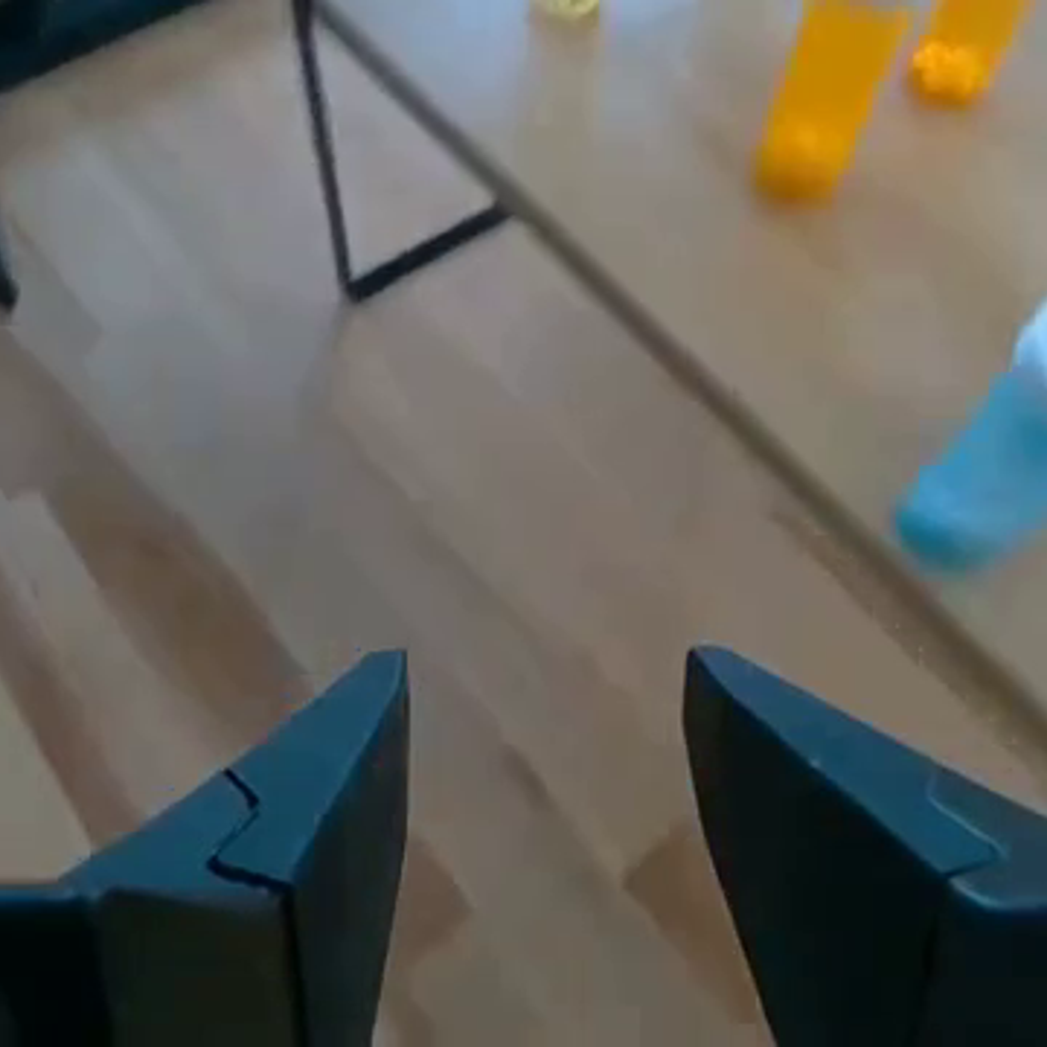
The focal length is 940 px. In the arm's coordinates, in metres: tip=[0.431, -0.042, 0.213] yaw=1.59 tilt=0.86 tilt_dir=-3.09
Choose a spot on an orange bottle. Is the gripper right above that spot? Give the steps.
Orange bottle: at (792, 170)
Where the gripper would land: (527, 910)
Gap right in the picture: about 0.067 m
Gap up in the picture: about 0.157 m
Picture right, in the arm's axes = (cos(yaw), sin(yaw)) = (cos(1.59), sin(1.59)) = (-0.019, 1.000)
Picture up, in the arm's axes = (-sin(yaw), cos(yaw)) = (-1.000, -0.019)
Move = gap right * picture right + gap up * picture up = 0.067 * (-0.019, 1.000) + 0.157 * (-1.000, -0.019) = (-0.158, 0.064) m
Goal = tip + move = (0.431, -0.042) + (-0.158, 0.064) = (0.273, 0.022) m
Length of the move = sqrt((-0.158)^2 + 0.064^2) = 0.170 m
Lined up (within 0.02 m)? 0.170 >= 0.02, so no
